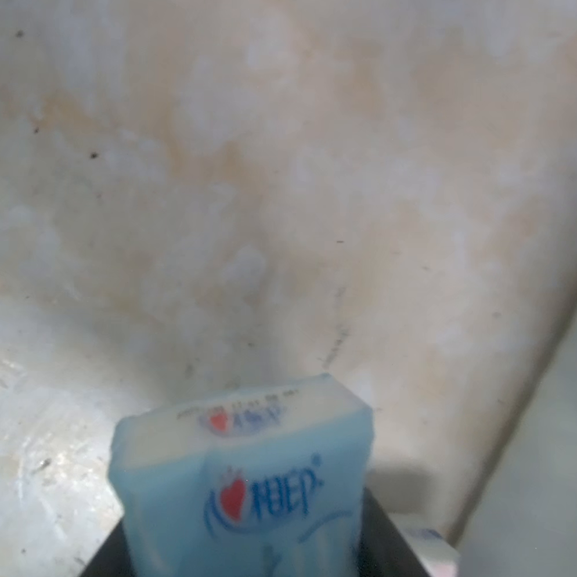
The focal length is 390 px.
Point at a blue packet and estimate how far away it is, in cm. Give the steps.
Position in the image: (237, 472)
Edges: (122, 502), (361, 502)
Span in the image = 361 − 122 = 239 px
Actual span ≈ 4.2 cm
Distance from the camera = focal length × actual span ÷ span in the image = 390 × 4.2 ÷ 239 = 6.9 cm
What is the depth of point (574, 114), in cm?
16.2
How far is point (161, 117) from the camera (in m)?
0.126
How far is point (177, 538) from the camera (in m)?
0.065
